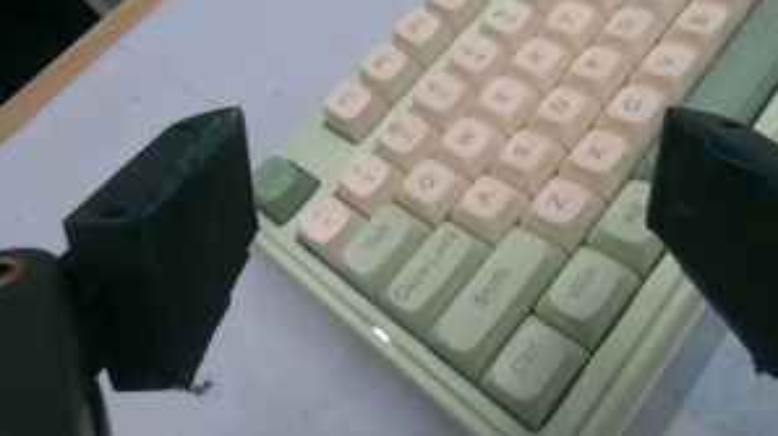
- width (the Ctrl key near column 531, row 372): 0.017 m
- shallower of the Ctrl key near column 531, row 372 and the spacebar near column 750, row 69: the Ctrl key
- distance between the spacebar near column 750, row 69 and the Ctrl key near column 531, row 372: 0.105 m
